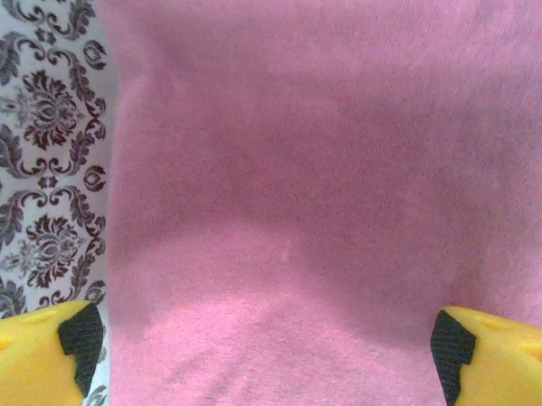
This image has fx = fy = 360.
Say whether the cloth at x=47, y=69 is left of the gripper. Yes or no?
yes
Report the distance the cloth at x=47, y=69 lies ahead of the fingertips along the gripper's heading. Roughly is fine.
About 8 cm.
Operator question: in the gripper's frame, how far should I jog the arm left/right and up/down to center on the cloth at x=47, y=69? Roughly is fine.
Left 9 cm / up 5 cm.
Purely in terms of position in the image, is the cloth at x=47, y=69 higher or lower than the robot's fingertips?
Higher.
